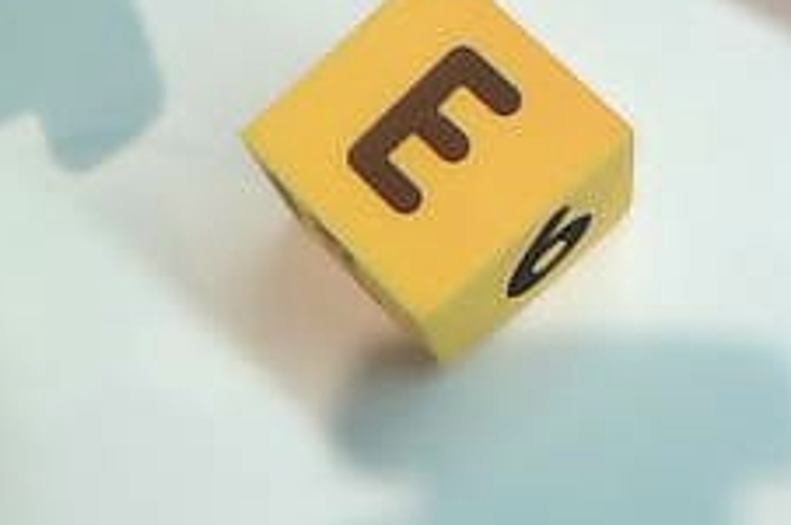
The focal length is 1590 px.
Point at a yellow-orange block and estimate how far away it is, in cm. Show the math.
Pixel: (442, 148)
Endpoints: (344, 42), (554, 267)
Apparent size = sqrt((554 - 344)^2 + (267 - 42)^2) = 308 px
Physical size: about 5.7 cm
Distance = focal length * physical size / apparent size = 1590 * 5.7 / 308 = 29.4 cm
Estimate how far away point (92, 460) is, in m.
0.333
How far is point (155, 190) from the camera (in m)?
0.346
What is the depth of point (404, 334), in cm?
32.5
